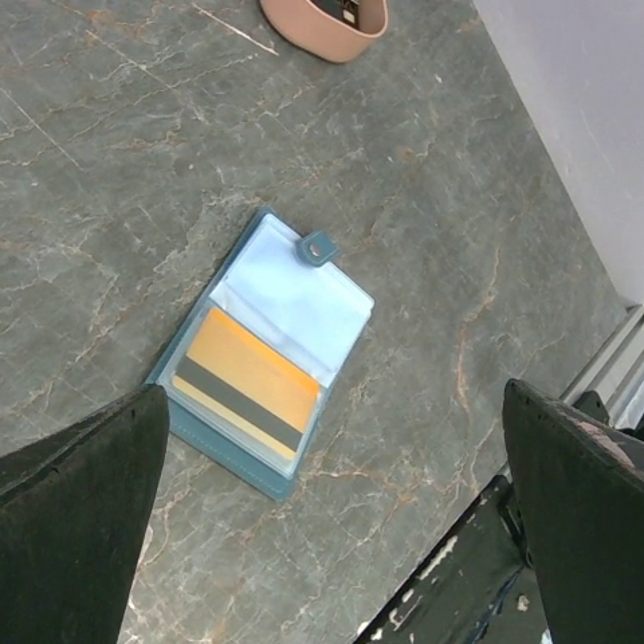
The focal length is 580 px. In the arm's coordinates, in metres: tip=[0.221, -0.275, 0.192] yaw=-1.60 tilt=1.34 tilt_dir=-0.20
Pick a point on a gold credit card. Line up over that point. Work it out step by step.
Gold credit card: at (234, 376)
Going straight down, the gripper lands at: (114, 479)
Error right in the picture ~ 0.055 m
Error up in the picture ~ 0.060 m
Picture right, in the arm's axes = (cos(yaw), sin(yaw)) = (cos(-1.60), sin(-1.60)) = (-0.029, -1.000)
Picture up, in the arm's axes = (-sin(yaw), cos(yaw)) = (1.000, -0.029)
Move = error right * picture right + error up * picture up = 0.055 * (-0.029, -1.000) + 0.060 * (1.000, -0.029) = (0.058, -0.057) m
Target = tip + move = (0.221, -0.275) + (0.058, -0.057) = (0.279, -0.332) m
Distance to move = sqrt(0.058**2 + (-0.057)**2) = 0.081 m
Lined up before the move (within 0.02 m)? 0.081 >= 0.02, so no
